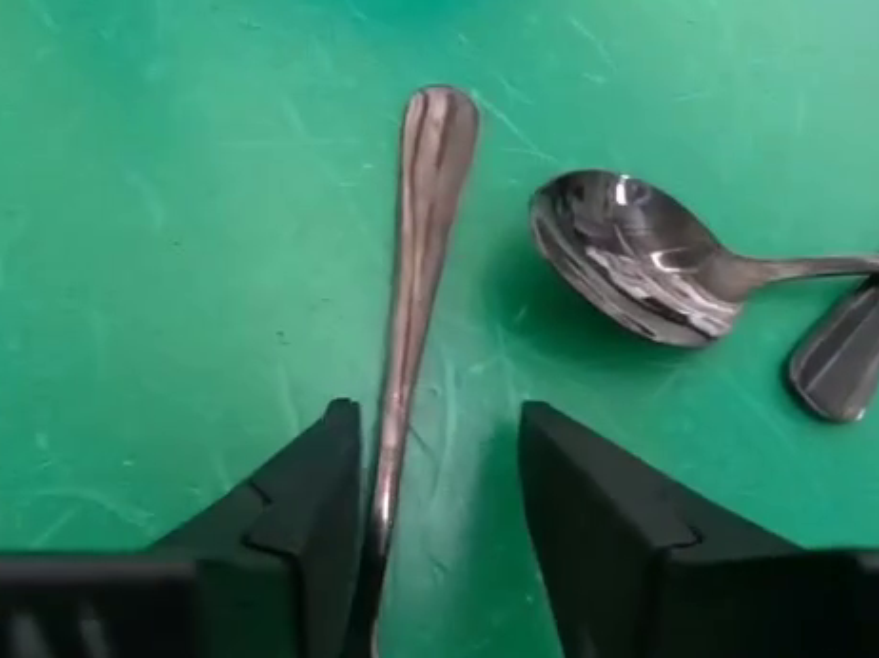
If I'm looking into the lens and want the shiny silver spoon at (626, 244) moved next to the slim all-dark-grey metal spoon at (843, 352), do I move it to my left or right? Left.
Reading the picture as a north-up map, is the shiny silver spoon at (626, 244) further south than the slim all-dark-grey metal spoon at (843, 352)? No.
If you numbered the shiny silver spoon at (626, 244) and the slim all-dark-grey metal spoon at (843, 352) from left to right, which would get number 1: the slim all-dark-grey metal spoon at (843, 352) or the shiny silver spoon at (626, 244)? The shiny silver spoon.
